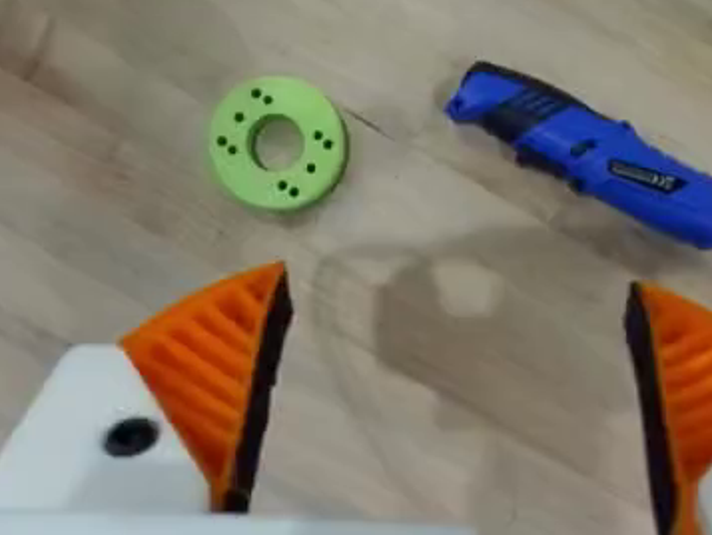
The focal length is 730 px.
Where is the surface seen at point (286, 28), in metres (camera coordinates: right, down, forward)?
(-0.047, -0.163, 0.501)

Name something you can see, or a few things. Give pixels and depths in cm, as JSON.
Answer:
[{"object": "screwdriver", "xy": [597, 158], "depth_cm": 44.5}]

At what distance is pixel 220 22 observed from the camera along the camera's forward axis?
50.5cm

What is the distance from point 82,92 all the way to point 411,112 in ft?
0.73

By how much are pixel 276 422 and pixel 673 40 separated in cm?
37.7

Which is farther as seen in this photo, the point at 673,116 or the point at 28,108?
the point at 28,108

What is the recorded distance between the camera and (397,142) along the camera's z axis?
496 millimetres

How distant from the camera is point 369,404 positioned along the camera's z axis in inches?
19.80

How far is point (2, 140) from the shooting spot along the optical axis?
20.45 inches

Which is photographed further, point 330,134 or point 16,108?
point 16,108

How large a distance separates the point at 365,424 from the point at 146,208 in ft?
0.69

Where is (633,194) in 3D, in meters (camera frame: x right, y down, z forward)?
(0.175, -0.046, 0.444)

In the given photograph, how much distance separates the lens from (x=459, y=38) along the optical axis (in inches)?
19.33

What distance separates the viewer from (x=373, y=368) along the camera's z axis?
1.647ft

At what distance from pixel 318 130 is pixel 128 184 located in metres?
0.14

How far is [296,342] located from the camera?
506 millimetres

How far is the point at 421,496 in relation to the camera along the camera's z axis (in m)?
0.50
